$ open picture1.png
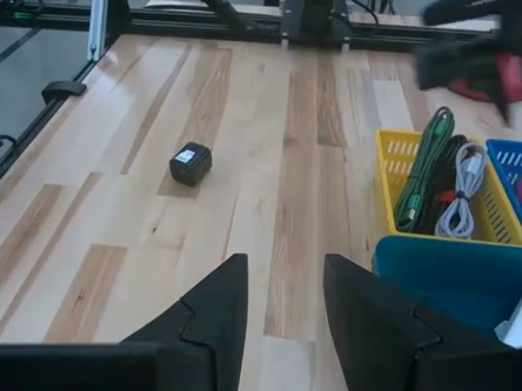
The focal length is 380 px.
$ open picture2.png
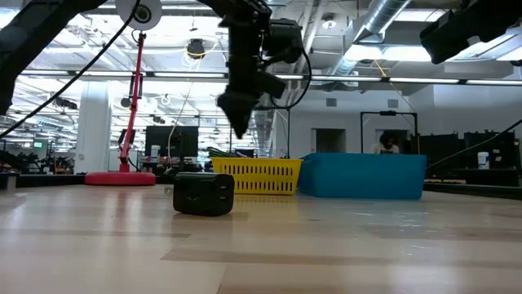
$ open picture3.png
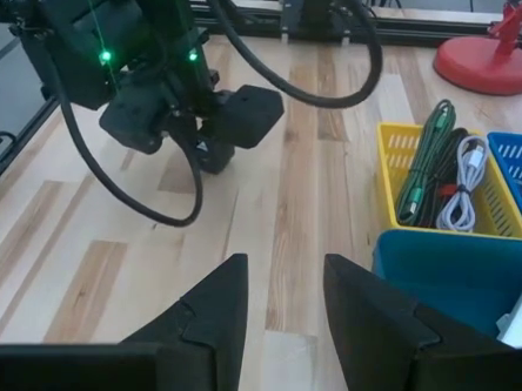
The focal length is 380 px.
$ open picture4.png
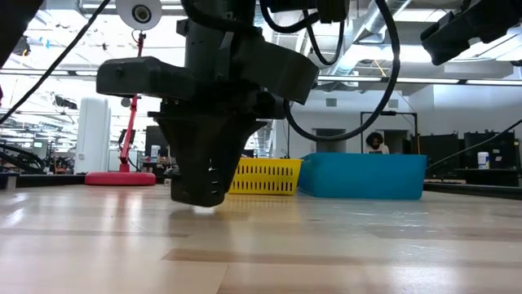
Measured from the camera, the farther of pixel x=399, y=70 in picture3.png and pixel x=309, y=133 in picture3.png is pixel x=399, y=70 in picture3.png.
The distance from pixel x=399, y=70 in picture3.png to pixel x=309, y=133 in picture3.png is two hundred thirty-eight millimetres.
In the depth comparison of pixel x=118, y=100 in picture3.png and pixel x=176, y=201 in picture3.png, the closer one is pixel x=118, y=100 in picture3.png.
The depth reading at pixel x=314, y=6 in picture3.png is six hundred sixty-four millimetres.
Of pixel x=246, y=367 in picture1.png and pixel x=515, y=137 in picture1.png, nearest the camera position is pixel x=246, y=367 in picture1.png.
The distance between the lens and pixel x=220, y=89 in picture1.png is five hundred seventy-nine millimetres.
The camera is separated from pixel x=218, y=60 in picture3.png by six hundred thirty-one millimetres.
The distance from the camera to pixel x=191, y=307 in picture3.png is seventy-two millimetres.
